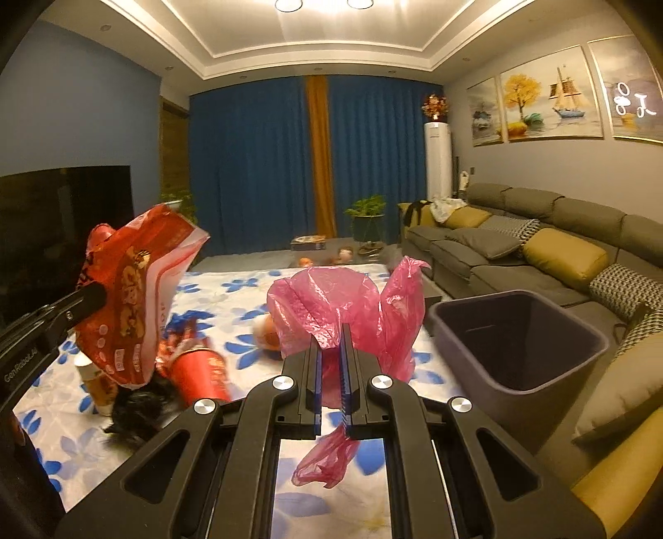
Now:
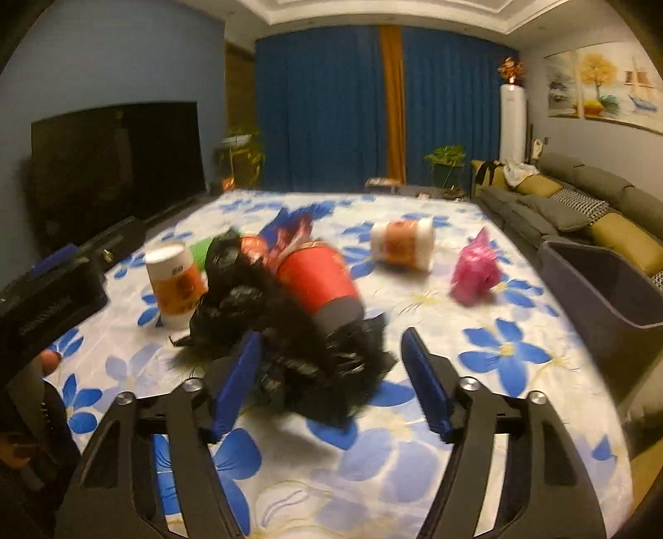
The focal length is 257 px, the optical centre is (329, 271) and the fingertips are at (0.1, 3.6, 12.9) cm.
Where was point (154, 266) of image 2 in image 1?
[80, 368]
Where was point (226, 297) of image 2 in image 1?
[128, 399]
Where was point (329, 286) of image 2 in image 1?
[202, 389]
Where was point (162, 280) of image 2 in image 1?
[88, 380]
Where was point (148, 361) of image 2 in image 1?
[89, 442]
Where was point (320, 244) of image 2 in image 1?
[200, 347]
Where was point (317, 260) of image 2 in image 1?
[196, 364]
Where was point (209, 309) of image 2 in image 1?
[118, 408]
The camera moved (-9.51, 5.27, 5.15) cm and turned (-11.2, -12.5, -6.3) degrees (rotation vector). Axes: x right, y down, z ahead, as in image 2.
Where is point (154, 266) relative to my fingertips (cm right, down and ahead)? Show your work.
In image 1: (80, 368)
Lens distortion: too large to triangulate
Depth ≈ 22.8 cm
Right of the camera ≈ -18.7 cm
Down from the camera ≈ -0.5 cm
Offset = (right, down, depth) - fingertips = (-18.7, -0.5, 22.8) - (0.1, 3.6, 12.9) = (-18.8, -4.1, 9.9) cm
If I closed now, would that point be between the fingertips? no
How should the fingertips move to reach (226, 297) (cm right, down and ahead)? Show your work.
In image 1: (128, 399)
Lens distortion: too large to triangulate
Depth ≈ 19.6 cm
Right of the camera ≈ -8.4 cm
Down from the camera ≈ 2.1 cm
Offset = (right, down, depth) - fingertips = (-8.4, 2.1, 19.6) - (0.1, 3.6, 12.9) = (-8.5, -1.5, 6.7) cm
If I closed now, would that point be between the fingertips? no
